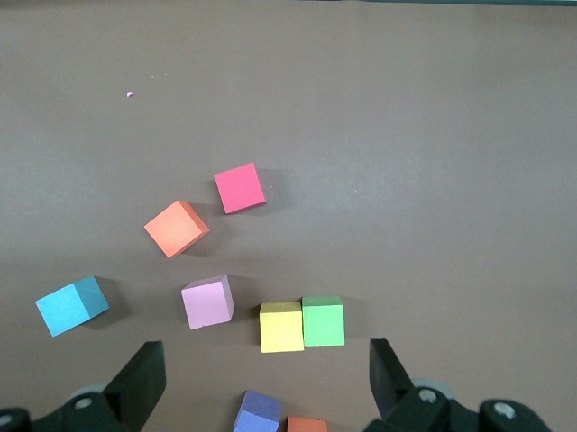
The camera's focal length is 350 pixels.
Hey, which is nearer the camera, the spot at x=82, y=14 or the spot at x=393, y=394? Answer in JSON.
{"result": "spot at x=393, y=394"}

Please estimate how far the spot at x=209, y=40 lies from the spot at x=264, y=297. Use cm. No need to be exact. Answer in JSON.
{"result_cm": 42}

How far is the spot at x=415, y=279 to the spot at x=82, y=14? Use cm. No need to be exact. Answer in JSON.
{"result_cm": 69}

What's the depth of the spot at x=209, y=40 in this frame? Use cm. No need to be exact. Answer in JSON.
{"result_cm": 56}

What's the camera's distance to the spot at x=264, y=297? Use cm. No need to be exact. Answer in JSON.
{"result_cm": 56}

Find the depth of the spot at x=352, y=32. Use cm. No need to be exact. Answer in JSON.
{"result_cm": 56}

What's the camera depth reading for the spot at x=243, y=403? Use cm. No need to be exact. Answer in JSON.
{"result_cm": 53}

